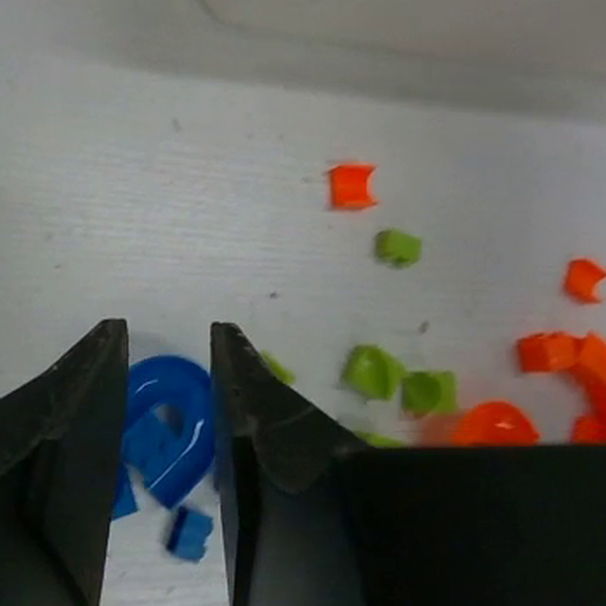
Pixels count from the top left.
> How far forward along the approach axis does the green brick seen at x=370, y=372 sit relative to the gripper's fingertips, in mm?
50 mm along the approach axis.
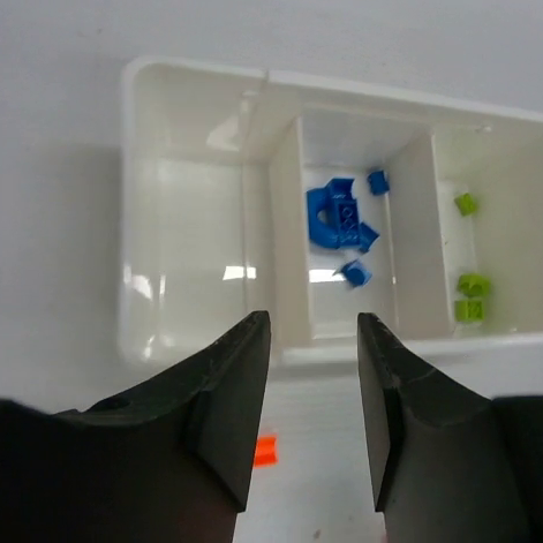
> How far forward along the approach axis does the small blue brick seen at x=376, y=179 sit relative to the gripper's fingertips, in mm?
177 mm along the approach axis.
